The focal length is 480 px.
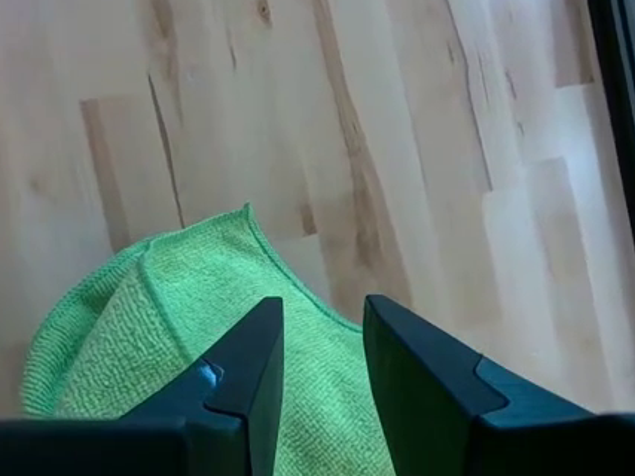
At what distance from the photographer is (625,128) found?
16.20 inches

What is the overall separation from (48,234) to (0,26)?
0.414 ft

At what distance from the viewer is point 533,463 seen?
0.05 metres

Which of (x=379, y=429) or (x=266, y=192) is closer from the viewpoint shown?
(x=379, y=429)

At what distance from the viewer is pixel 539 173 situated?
15.46 inches

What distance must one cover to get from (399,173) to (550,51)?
0.566 ft

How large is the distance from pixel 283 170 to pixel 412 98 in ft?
0.37

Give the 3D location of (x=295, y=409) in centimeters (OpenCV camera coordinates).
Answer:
(-0.9, 6.5, 18.3)

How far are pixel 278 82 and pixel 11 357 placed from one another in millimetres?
239

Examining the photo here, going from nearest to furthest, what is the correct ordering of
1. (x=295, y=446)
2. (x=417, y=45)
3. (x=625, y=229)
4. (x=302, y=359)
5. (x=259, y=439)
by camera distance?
(x=259, y=439), (x=295, y=446), (x=302, y=359), (x=417, y=45), (x=625, y=229)

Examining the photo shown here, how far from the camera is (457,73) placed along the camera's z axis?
14.64 inches

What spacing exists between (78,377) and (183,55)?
0.22 meters

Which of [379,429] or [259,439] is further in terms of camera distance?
[379,429]

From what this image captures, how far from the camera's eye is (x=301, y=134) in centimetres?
33.1

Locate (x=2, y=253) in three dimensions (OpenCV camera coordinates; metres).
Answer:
(-0.184, 0.009, 0.270)

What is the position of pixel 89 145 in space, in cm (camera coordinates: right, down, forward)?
(-13.9, -5.7, 28.7)

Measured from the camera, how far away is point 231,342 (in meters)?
0.08

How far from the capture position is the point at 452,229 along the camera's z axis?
36.6 cm

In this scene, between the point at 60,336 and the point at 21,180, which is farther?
the point at 21,180

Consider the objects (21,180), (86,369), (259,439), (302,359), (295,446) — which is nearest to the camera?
(259,439)

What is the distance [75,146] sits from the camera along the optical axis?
0.28 meters

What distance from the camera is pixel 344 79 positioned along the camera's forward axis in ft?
1.12

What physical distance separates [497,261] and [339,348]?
0.677ft
